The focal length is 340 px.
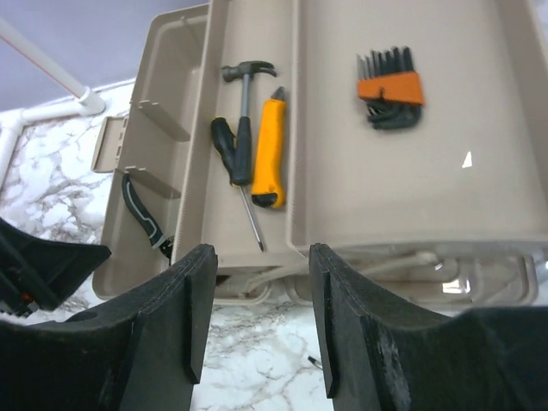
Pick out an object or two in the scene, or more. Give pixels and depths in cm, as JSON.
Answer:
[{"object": "hammer", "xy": [246, 71], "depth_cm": 39.5}, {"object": "yellow knife", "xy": [267, 154], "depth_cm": 33.7}]

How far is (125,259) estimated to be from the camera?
422 millimetres

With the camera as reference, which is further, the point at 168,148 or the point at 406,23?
the point at 168,148

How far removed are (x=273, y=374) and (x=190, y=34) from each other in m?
0.506

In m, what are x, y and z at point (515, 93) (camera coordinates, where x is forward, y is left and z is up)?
(0.240, -0.174, 0.081)

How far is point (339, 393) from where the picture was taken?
0.088 meters

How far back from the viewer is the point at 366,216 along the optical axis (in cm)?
24.5

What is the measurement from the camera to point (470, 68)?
25.9 centimetres

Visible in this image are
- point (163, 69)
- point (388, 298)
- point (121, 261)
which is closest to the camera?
point (388, 298)

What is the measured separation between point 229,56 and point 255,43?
36mm

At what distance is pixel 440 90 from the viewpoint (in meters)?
0.259

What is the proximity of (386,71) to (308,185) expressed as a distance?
0.111m

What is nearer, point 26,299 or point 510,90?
point 510,90

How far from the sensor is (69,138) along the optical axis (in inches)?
25.16

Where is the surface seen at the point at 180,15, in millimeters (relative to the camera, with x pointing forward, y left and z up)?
(512, 142, 288)

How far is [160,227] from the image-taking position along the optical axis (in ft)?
1.609

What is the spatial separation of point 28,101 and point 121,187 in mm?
441

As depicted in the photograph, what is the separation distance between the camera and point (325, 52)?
1.001ft
